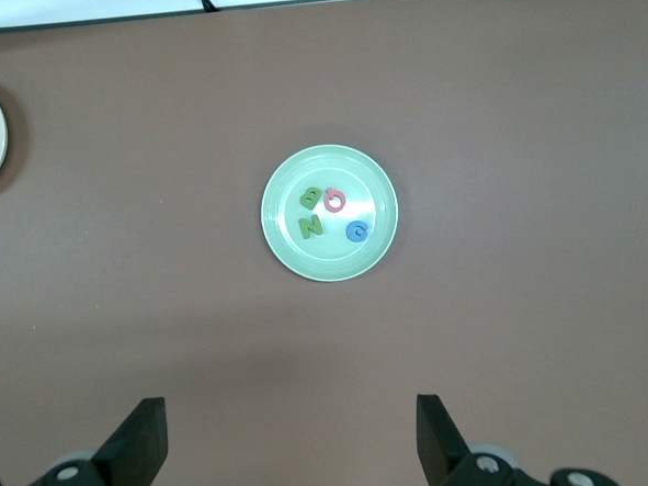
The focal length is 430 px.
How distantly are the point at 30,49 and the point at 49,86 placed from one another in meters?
0.064

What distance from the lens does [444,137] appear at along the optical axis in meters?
0.639

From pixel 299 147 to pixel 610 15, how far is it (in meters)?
0.504

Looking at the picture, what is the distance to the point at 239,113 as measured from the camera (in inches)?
25.33

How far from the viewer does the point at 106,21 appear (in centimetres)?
64.6

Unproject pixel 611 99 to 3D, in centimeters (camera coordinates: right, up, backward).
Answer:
(43.0, 21.5, -63.7)

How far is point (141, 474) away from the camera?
0.126m

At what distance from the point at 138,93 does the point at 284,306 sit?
0.394 metres

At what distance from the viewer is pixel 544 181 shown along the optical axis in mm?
636

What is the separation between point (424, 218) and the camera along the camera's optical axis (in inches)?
25.10

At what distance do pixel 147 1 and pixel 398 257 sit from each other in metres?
0.531

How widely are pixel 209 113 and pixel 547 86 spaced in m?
0.511

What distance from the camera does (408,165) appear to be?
0.639 meters

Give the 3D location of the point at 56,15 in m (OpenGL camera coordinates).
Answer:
(-0.402, 0.341, -0.632)

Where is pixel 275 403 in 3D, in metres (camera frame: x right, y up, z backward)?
(-0.073, -0.242, -0.635)

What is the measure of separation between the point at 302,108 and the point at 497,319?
0.432 m

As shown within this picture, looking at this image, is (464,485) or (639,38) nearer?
(464,485)

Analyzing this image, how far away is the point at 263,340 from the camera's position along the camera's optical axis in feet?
2.089

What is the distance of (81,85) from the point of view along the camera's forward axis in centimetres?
64.6

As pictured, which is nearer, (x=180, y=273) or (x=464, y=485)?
(x=464, y=485)

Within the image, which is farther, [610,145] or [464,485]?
[610,145]
